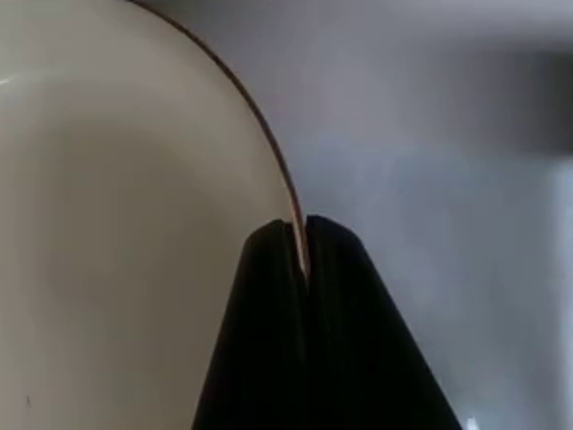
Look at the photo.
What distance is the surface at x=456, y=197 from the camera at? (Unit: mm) 602 mm
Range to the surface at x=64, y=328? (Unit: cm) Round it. 18 cm
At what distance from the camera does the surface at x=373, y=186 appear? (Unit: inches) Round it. 24 in
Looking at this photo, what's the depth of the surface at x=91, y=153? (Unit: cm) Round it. 18 cm
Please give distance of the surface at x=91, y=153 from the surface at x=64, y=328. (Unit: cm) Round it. 5 cm
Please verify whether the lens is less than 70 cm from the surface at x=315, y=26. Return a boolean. true
